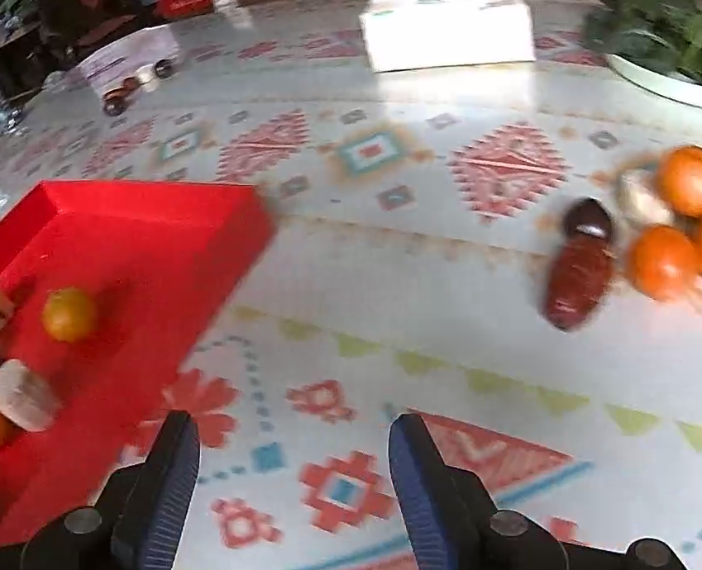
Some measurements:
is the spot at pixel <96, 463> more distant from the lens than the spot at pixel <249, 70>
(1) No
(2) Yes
(1) No
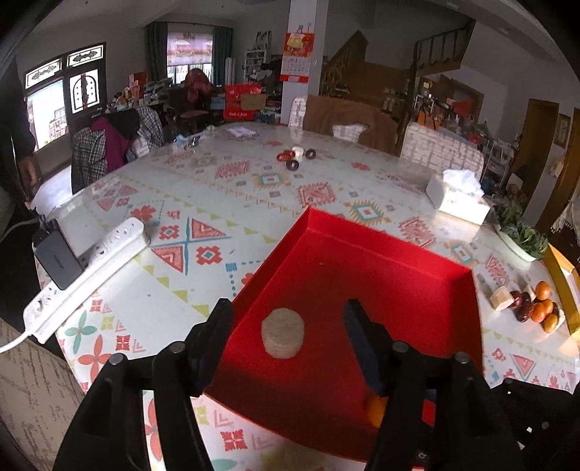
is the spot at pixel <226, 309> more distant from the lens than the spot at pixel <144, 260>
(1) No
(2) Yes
(1) No
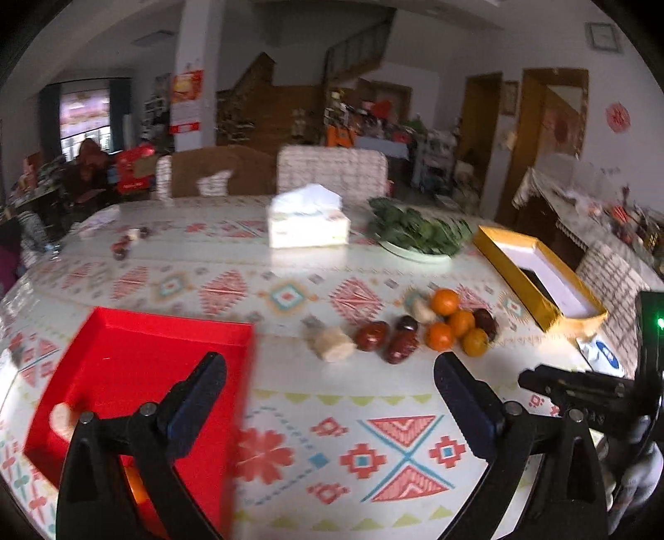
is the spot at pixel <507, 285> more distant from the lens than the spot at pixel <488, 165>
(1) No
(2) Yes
(1) No
